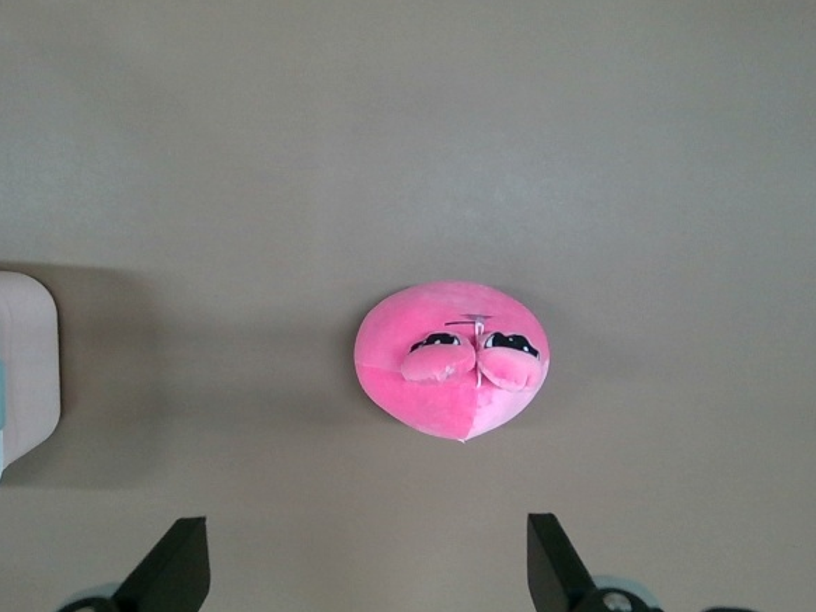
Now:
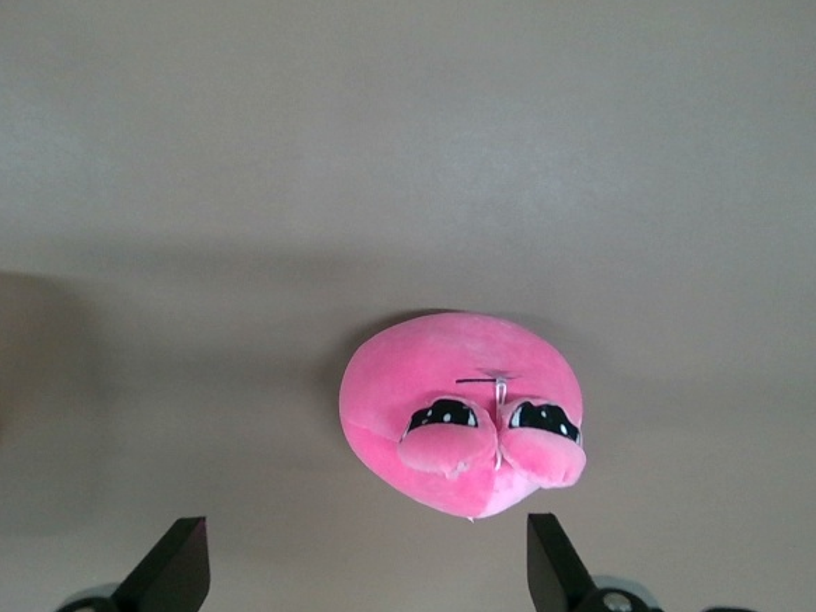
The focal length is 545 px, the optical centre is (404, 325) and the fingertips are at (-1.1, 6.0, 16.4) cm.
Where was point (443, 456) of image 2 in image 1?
[434, 364]
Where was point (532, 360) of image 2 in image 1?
[504, 310]
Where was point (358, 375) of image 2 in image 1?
[369, 328]
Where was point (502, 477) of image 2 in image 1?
[483, 394]
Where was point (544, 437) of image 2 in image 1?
[510, 353]
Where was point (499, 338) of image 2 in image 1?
[478, 295]
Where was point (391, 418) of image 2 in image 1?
[396, 354]
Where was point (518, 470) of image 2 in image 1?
[492, 382]
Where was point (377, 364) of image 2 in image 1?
[384, 317]
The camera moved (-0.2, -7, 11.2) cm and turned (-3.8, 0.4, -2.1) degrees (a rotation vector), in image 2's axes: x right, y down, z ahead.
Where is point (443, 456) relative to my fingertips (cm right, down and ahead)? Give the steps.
In image 1: (434, 364)
Lens distortion: small
With the camera's turn undone = (434, 364) rotated by (3.8, -0.4, 2.1) degrees = (429, 329)
Parallax in y = 329 - 456 = -127 px
Pixels from centre = 329 - 325 = 4 px
Depth = (focal length * move down - pixels from centre * move ahead) / parallax = (545 * (-7) - 4 * 11.2) / (-127) = (-3815 - 44.8) / (-127) = -3859.8 / (-127) = 30.4 cm
Right of the camera = (x - centre x) * depth / focal length = (443 - 404) * 30.4 / 545 = 2.2 cm
Down from the camera = (y - centre y) * depth / focal length = (456 - 325) * 30.4 / 545 = 7.3 cm
From the fingertips = (right, down, depth) - fingertips = (2.2, 7.3, 30.4) - (-1.1, 6.0, 16.4) = (3.3, 1.3, 14.0) cm
Is that point where the fingertips would close? no
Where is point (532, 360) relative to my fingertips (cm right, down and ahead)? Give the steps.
In image 1: (504, 310)
Lens distortion: small
With the camera's turn undone = (504, 310) rotated by (3.8, -0.4, 2.1) degrees = (502, 277)
Parallax in y = 277 - 360 = -83 px
Pixels from centre = 277 - 325 = -48 px
Depth = (focal length * move down - pixels from centre * move ahead) / parallax = (545 * (-7) - (-48) * 11.2) / (-83) = (-3815 - (-537.6)) / (-83) = -3277.4 / (-83) = 39.5 cm
Right of the camera = (x - centre x) * depth / focal length = (532 - 404) * 39.5 / 545 = 9.3 cm
Down from the camera = (y - centre y) * depth / focal length = (360 - 325) * 39.5 / 545 = 2.5 cm
From the fingertips = (right, down, depth) - fingertips = (9.3, 2.5, 39.5) - (-1.1, 6.0, 16.4) = (10.4, -3.5, 23.1) cm
Is that point where the fingertips would close? no
